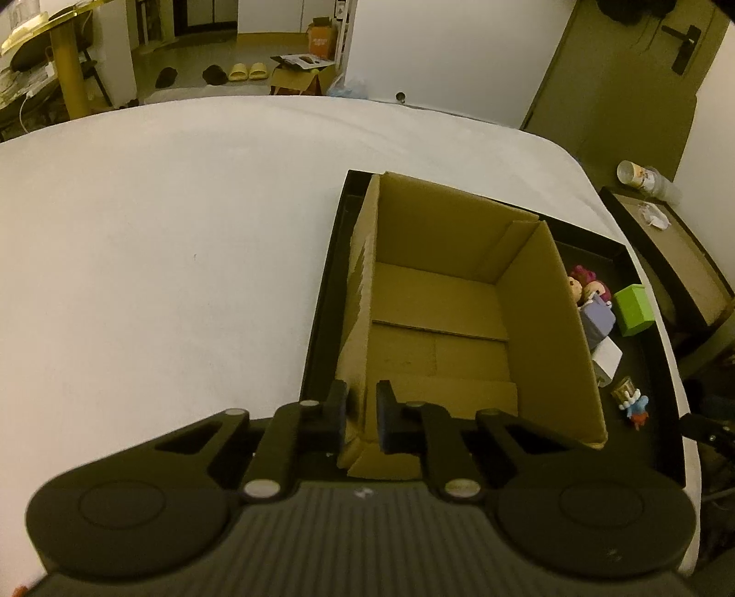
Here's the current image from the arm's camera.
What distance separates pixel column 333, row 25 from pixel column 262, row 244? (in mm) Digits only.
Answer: 1915
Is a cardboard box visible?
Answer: yes
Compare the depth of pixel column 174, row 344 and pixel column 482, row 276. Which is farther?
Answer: pixel column 482, row 276
